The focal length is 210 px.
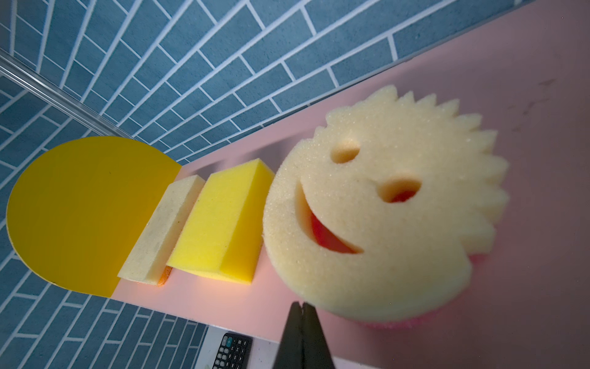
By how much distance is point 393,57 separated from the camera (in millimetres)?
295

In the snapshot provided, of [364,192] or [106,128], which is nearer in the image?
[364,192]

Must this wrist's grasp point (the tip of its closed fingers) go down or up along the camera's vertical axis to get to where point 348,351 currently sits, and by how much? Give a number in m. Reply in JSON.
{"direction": "down", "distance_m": 0.018}

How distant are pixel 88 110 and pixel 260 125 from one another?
484 mm

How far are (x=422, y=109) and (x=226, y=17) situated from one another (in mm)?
331

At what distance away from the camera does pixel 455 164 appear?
0.075 meters

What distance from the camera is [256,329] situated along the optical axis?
129mm

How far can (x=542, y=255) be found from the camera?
7.8 cm

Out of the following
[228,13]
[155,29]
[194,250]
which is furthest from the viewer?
[155,29]

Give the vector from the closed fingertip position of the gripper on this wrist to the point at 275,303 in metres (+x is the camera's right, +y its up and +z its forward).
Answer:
(-0.014, -0.014, 0.036)

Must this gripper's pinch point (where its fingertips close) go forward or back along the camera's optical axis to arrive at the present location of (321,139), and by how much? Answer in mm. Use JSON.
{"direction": "forward", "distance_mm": 19}

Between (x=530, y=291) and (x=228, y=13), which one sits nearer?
(x=530, y=291)

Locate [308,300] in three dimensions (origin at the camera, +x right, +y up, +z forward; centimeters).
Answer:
(0.3, -3.6, 7.5)

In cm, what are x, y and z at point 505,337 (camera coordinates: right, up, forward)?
(7.3, -4.8, 7.3)

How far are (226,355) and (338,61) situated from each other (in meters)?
0.723

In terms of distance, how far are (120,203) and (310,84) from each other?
0.333 metres

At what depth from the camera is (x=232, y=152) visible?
0.275m

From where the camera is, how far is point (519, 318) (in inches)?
2.88

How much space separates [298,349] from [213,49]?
1.351ft

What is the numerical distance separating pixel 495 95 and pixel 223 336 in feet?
2.518

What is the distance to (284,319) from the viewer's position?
122 millimetres

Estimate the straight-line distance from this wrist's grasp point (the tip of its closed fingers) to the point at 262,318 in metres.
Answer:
0.048

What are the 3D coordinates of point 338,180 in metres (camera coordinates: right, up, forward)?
(0.017, 0.005, 0.094)

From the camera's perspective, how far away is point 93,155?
27.0cm

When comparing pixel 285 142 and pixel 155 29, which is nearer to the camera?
pixel 285 142

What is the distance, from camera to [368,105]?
0.108 m

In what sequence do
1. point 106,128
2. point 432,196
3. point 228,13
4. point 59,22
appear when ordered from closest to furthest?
point 432,196 < point 228,13 < point 59,22 < point 106,128
